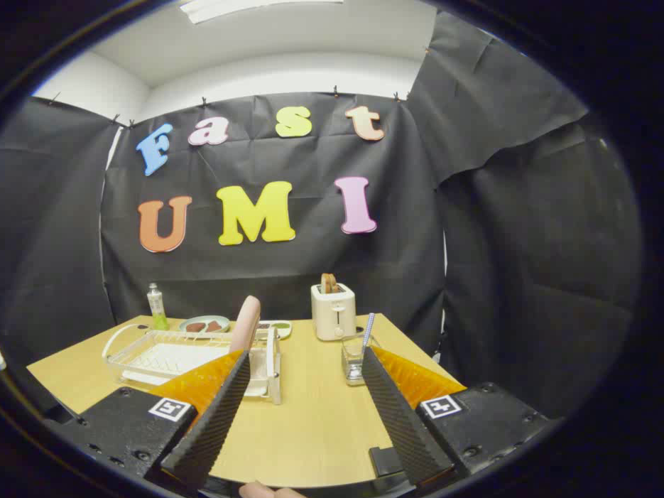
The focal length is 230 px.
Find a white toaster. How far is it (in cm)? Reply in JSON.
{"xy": [332, 313], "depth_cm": 67.9}
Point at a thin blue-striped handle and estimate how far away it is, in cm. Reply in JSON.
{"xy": [368, 329], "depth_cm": 51.3}
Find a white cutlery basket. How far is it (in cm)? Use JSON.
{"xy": [273, 369], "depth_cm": 38.5}
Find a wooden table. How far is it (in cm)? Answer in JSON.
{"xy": [307, 426], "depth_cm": 28.4}
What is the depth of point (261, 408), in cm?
34.1
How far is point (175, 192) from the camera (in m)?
0.96
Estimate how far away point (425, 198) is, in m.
1.00
